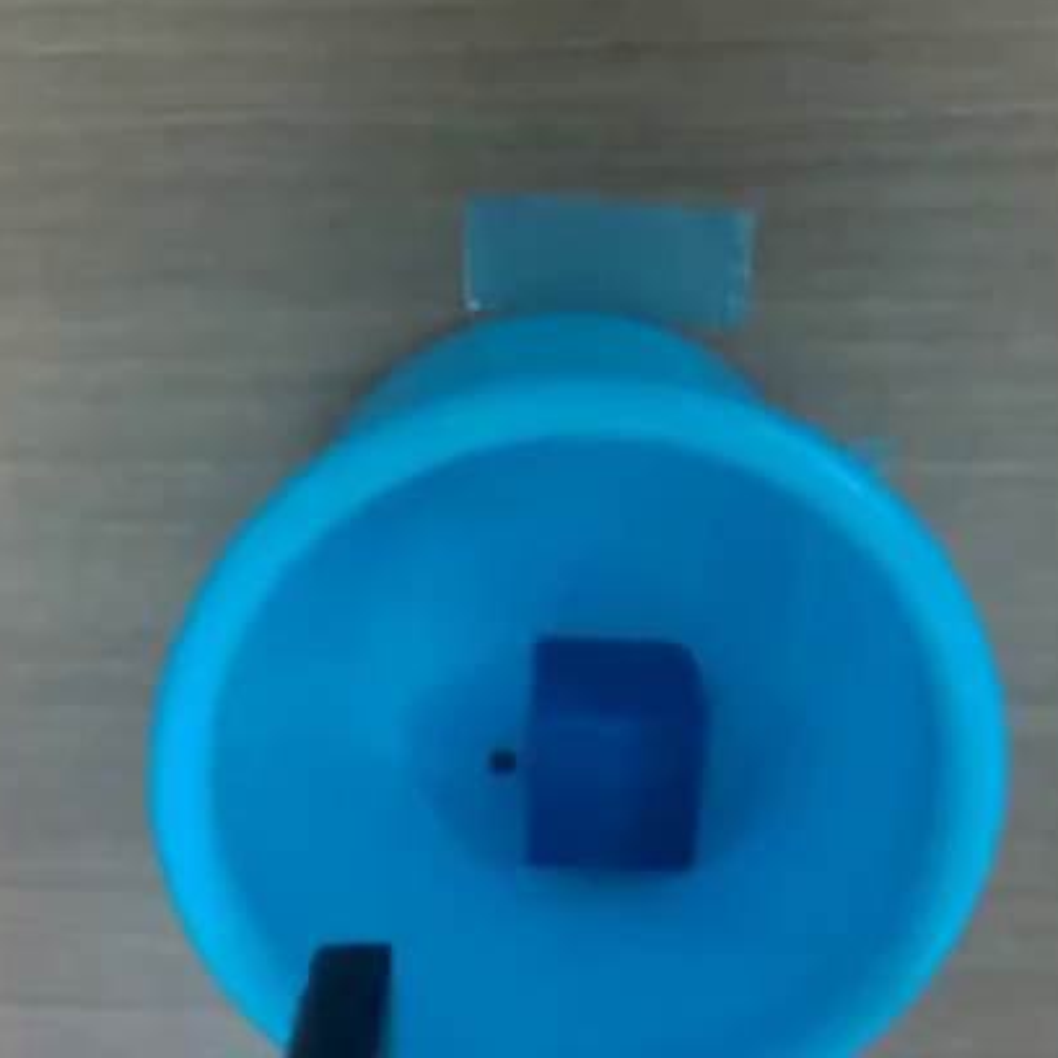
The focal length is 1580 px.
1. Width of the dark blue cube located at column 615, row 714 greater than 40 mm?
Nope.
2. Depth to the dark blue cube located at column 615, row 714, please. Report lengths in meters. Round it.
0.23 m.
